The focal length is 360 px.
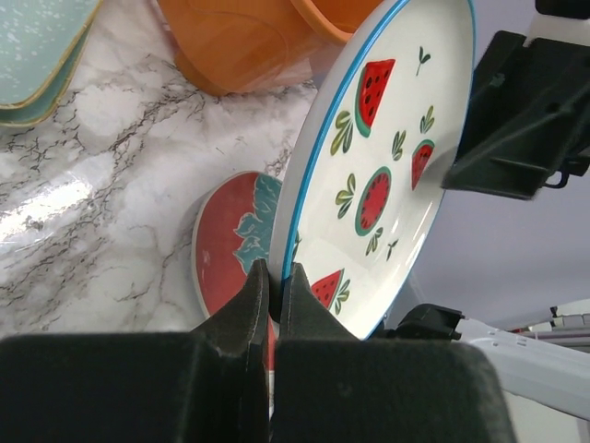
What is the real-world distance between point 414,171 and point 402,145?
0.140 ft

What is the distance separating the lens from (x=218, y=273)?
1.123ft

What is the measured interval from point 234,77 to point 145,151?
0.120 meters

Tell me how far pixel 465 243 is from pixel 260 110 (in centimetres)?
46.2

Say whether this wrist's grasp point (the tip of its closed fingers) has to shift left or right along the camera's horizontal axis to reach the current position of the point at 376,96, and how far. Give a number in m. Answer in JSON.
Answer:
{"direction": "right", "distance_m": 0.041}

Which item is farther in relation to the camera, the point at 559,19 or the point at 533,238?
the point at 533,238

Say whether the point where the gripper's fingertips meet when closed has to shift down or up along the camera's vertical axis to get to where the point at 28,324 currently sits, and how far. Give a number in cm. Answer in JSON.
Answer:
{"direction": "down", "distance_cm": 4.6}

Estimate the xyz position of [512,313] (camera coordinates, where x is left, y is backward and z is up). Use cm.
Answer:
(-43.0, -71.7, -17.5)

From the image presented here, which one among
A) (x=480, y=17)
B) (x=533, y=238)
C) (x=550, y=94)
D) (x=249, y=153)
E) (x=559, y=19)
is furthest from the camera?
(x=533, y=238)

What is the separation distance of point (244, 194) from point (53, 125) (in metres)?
0.182

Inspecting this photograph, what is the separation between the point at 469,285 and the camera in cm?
72.4

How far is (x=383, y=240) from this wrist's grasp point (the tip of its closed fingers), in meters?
0.118

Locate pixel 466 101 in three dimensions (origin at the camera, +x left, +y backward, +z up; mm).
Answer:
(-113, -238, 83)

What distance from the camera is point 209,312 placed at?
31.2cm

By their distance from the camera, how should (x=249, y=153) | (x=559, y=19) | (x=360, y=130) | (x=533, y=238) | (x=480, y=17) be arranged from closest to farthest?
(x=360, y=130)
(x=559, y=19)
(x=249, y=153)
(x=480, y=17)
(x=533, y=238)

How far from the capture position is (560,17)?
246mm

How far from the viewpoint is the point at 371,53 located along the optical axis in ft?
0.453

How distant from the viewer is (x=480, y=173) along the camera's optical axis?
0.236 m

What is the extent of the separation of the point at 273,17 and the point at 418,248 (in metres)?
0.224

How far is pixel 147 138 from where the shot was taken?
337 millimetres

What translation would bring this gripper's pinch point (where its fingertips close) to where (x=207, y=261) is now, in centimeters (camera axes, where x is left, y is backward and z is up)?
(7.6, -18.3, -1.4)

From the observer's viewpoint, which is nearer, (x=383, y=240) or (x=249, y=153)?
(x=383, y=240)

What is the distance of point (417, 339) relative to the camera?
423 millimetres

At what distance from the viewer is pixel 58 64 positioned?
9.58 inches

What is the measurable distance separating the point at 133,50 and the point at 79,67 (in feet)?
0.210

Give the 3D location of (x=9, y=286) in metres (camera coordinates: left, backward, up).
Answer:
(0.186, -0.230, -0.039)

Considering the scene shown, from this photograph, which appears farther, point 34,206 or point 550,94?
point 34,206
